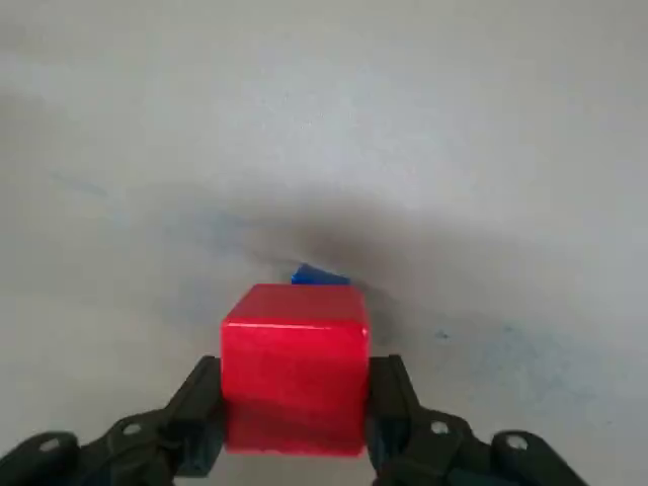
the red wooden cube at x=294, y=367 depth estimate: 11.6 centimeters
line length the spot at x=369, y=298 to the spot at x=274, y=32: 16.0 centimeters
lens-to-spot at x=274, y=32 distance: 21.6 centimeters
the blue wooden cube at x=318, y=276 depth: 22.5 centimeters
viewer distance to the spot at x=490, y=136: 21.8 centimeters
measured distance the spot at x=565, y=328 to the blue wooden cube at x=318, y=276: 15.1 centimeters
